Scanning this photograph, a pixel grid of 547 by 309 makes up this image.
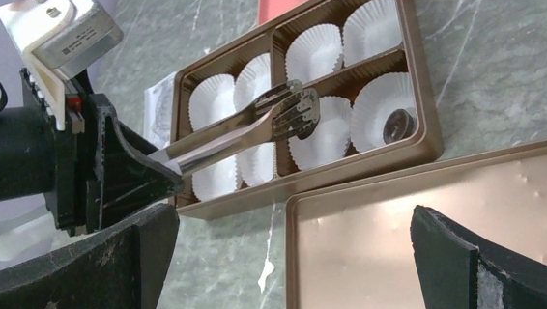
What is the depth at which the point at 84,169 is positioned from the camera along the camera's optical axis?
0.280 meters

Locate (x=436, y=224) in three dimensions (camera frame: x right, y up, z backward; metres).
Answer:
(0.047, -0.020, -0.117)

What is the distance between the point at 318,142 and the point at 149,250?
1.141 feet

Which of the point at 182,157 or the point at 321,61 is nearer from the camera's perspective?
the point at 182,157

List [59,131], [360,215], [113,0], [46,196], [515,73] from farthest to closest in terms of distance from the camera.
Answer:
[113,0] → [360,215] → [515,73] → [46,196] → [59,131]

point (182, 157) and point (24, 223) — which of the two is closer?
point (24, 223)

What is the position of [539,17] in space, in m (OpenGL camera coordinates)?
(0.238, 0.123, -0.356)

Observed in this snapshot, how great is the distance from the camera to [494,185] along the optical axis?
34.0 centimetres

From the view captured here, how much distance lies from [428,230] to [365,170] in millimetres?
279

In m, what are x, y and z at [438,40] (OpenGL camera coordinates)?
(0.167, 0.116, -0.413)

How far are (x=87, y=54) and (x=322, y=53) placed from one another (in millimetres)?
296

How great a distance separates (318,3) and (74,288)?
1.428ft

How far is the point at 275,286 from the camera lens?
0.453 metres

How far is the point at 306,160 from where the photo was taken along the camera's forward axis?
457 mm

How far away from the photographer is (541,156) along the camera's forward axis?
0.323 metres

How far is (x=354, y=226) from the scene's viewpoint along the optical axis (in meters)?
0.414

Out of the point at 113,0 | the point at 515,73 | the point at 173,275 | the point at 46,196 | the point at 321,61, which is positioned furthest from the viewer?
the point at 113,0

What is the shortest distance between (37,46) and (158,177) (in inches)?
5.27

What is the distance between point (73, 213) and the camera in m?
0.286

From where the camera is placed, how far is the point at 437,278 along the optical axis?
11.4cm

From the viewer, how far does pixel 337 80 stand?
0.435m

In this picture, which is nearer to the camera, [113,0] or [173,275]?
[173,275]

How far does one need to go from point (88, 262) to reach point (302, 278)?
36.2 cm
